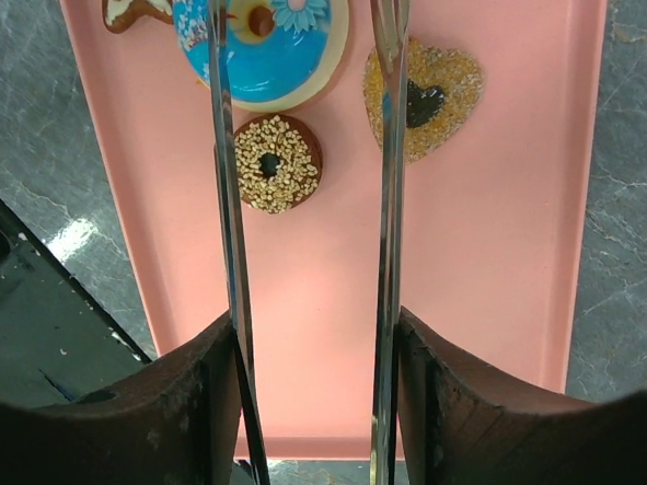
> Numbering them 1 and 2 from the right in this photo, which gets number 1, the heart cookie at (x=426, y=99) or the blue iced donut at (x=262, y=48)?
the heart cookie
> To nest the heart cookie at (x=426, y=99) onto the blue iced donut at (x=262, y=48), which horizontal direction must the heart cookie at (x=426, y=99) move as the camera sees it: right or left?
left
